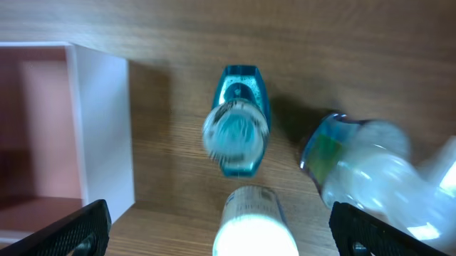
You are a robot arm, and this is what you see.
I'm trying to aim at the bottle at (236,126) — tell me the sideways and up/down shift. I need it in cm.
0.5cm to the right, 2.6cm up
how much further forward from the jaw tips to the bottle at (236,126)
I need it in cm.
Roughly 2.7cm
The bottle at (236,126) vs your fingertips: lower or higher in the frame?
Higher
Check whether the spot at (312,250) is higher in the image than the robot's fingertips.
No
